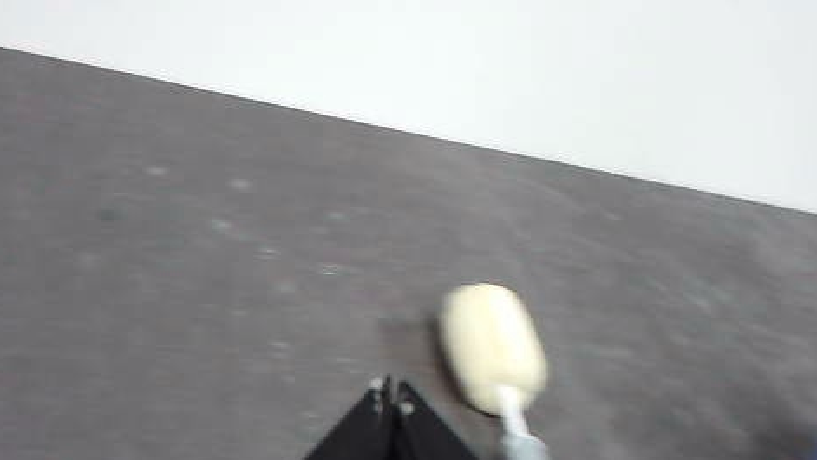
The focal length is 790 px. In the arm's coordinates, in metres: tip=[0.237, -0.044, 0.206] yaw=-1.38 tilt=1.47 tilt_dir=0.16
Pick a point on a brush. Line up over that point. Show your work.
Brush: pixel (491, 353)
Going straight down, the gripper lands: below the image
Offset right in the image ≈ 0.103 m
Offset up in the image ≈ 0.268 m
Image right, in the arm's axes = (cos(yaw), sin(yaw)) = (cos(-1.38), sin(-1.38)) = (0.190, -0.982)
Image up, in the arm's axes = (-sin(yaw), cos(yaw)) = (0.982, 0.190)
Move = offset right · image right + offset up · image up = 0.103 · (0.190, -0.982) + 0.268 · (0.982, 0.190) = (0.283, -0.050) m
New position = tip + move = (0.237, -0.044) + (0.283, -0.050) = (0.520, -0.094) m
Length of the move = √(0.283² + (-0.050)²) = 0.287 m
Lined up to begin with (within 0.02 m)? 0.287 ≥ 0.02, so no
